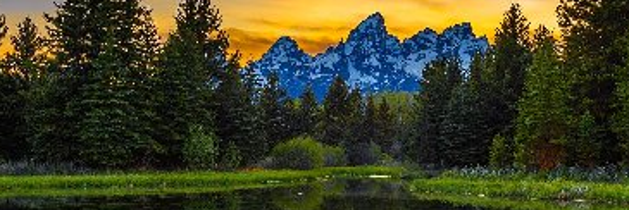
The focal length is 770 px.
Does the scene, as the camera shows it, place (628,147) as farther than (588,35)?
No

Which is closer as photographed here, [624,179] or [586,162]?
[624,179]

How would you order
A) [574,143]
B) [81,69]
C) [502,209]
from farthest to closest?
1. [81,69]
2. [574,143]
3. [502,209]

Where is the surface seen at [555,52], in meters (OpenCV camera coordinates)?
(17.75, -3.87, 55.69)

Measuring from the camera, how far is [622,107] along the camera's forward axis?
161ft

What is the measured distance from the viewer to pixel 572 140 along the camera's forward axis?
49858 millimetres

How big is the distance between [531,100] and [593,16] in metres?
7.77

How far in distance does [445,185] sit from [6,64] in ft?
126

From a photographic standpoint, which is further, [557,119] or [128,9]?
[128,9]

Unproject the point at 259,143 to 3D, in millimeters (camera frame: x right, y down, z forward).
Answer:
(-5313, 3775, 75309)

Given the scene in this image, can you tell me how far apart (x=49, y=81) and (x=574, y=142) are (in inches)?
1495

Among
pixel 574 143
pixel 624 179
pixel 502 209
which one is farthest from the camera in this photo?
pixel 574 143

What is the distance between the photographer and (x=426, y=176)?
71.0 meters

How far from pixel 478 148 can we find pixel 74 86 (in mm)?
35772

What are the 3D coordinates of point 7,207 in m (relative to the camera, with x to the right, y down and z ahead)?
(-12.71, 4.27, 32.92)

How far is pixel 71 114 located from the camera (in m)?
55.8

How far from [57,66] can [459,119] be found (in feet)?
121

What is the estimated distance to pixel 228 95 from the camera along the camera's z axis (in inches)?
2864

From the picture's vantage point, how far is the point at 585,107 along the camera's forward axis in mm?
50872

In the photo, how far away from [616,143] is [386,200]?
1954 cm

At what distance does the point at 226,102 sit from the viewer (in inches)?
2839

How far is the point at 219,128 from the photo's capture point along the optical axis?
7079 cm

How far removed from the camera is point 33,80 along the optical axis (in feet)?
207
